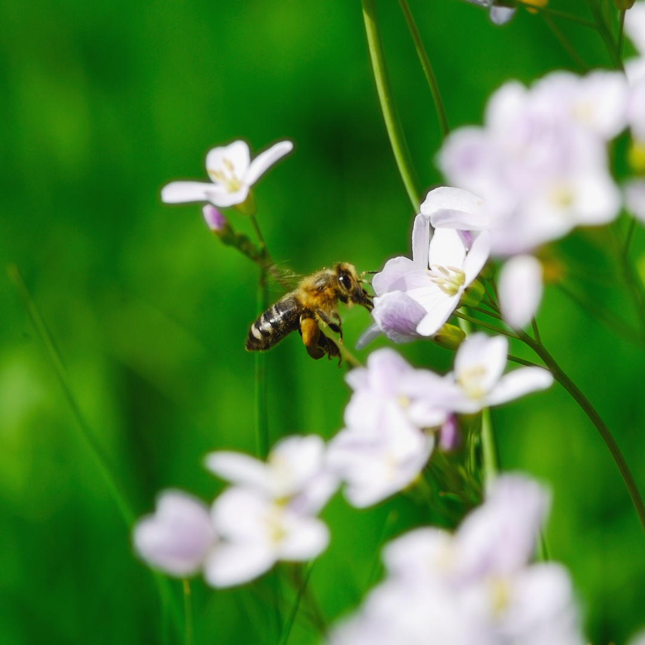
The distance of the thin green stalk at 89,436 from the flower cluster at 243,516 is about 4 cm.
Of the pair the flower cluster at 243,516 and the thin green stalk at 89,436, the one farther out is the thin green stalk.
